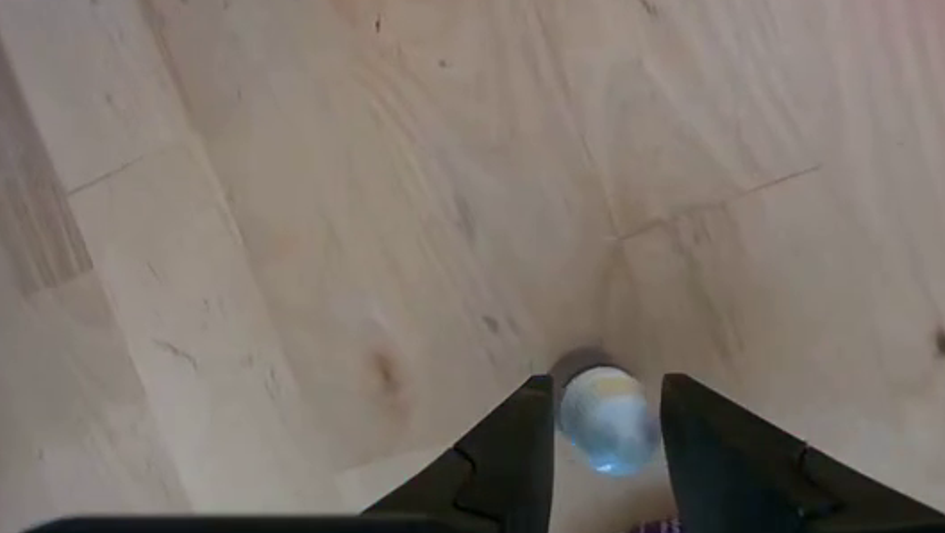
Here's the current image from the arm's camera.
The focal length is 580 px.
Prompt: Please check if the tiny white-capped bottle near (608, 426)'s width goes beyond 0.04 m.
Response: No.

